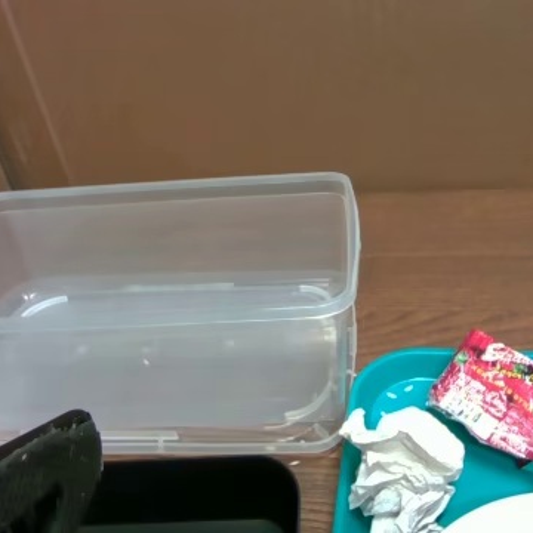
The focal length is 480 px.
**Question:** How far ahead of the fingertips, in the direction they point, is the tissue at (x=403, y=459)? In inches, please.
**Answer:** 4.1

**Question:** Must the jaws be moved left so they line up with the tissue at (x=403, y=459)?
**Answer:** no

